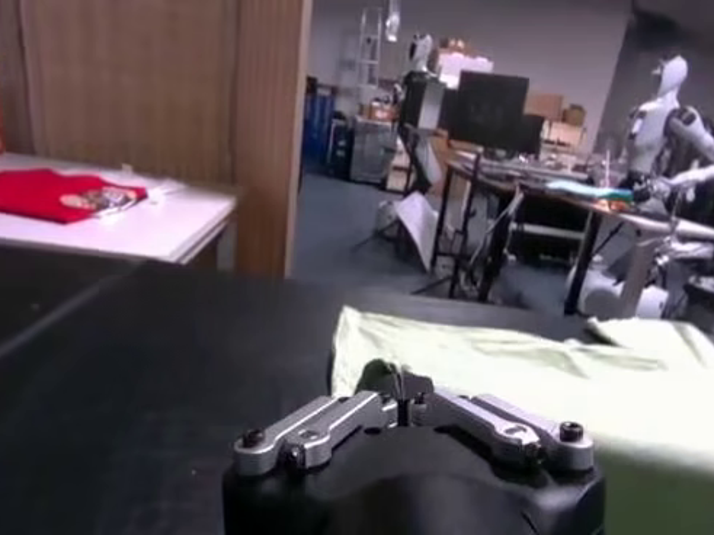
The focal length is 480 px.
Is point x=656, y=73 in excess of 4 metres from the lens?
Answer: No
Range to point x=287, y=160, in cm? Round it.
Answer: 100 centimetres
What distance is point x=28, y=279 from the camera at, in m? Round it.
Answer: 0.52 metres
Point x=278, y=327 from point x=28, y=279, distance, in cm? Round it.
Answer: 27 centimetres
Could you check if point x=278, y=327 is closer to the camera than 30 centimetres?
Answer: No
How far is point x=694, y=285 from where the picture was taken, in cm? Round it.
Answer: 287 centimetres
